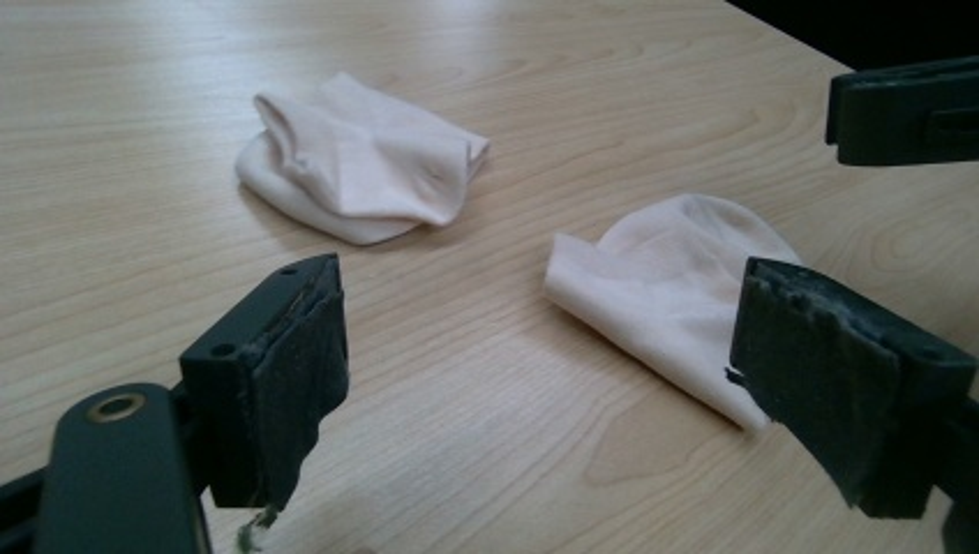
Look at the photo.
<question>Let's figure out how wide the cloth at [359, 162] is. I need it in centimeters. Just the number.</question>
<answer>8.8</answer>
